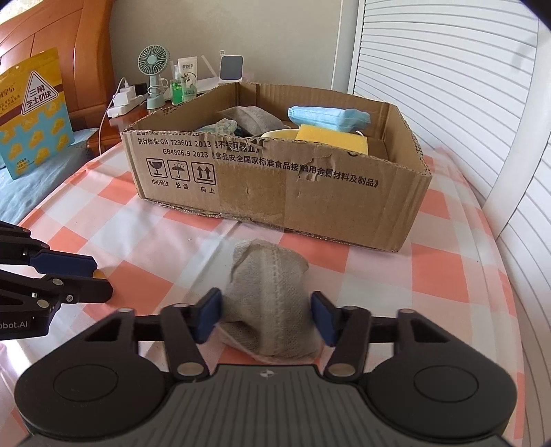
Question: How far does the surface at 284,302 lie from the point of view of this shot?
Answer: 12.2 centimeters, roughly.

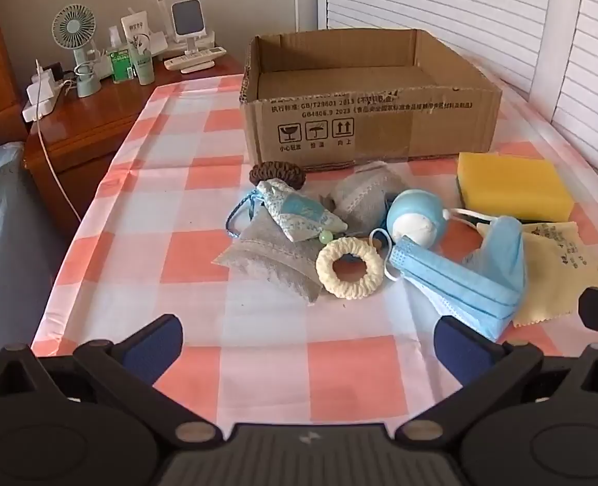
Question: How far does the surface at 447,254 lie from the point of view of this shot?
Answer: 28.7 centimeters, roughly.

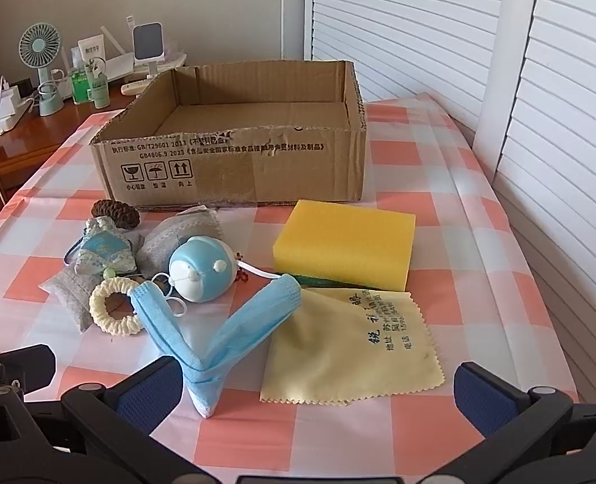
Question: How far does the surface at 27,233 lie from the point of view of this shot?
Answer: 38.4 centimeters, roughly.

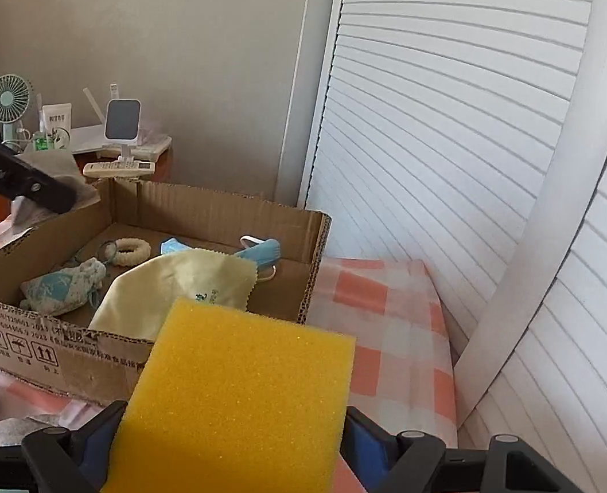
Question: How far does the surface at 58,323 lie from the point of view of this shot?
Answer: 23.3 centimeters, roughly.

